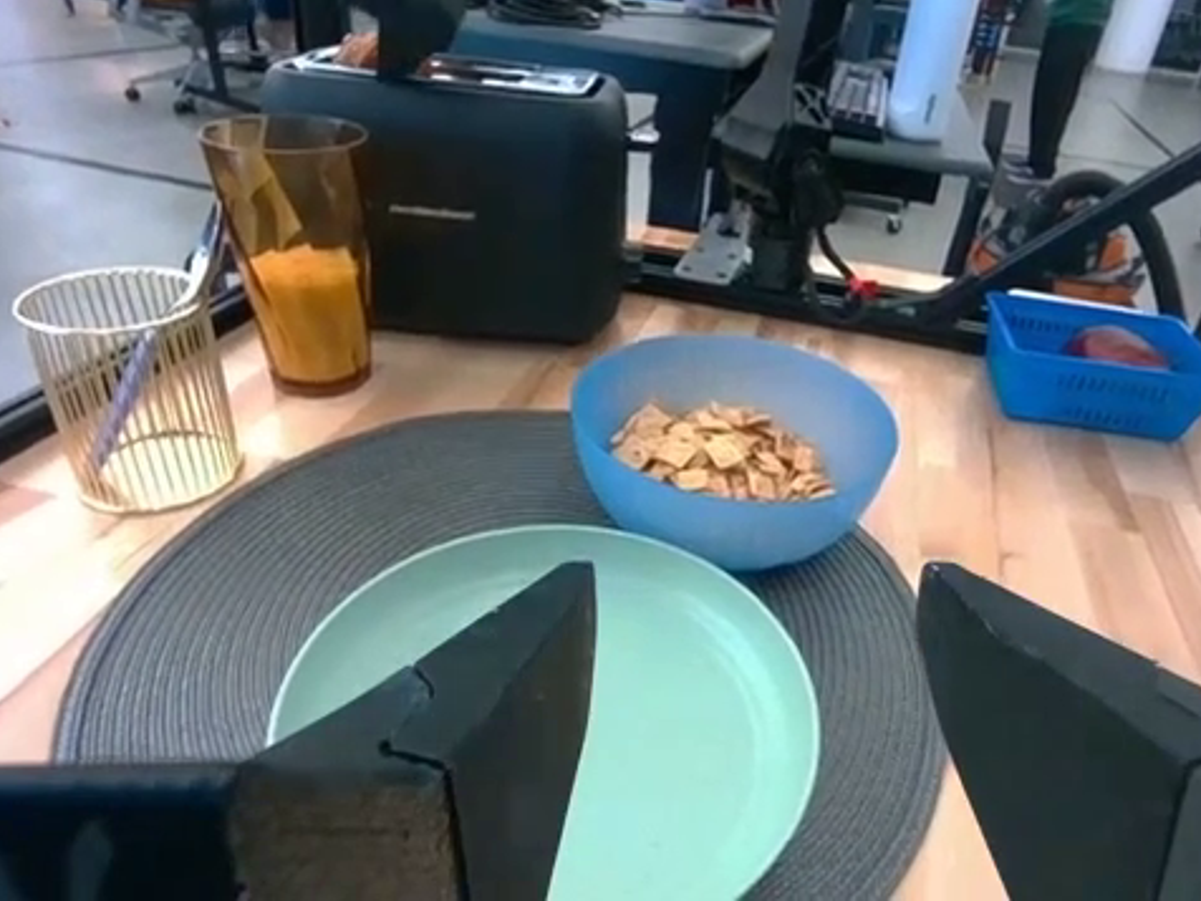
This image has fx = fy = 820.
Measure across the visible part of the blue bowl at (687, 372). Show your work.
Actual size ≈ 16.9 cm
Edge pixels: (577, 385), (868, 500)
Size in the image = √((868 − 577)² + (500 − 385)²) = 313 px
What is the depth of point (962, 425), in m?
0.580
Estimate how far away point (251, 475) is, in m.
0.454
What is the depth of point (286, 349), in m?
0.510
